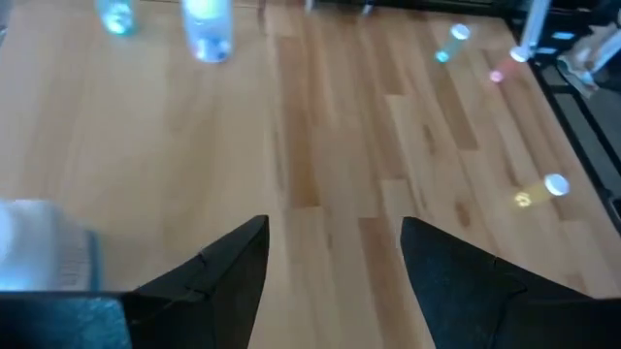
### Which of the white cap near (557, 184) and the white bottle near (49, 247) sits nearer to my fingertips?
white bottle

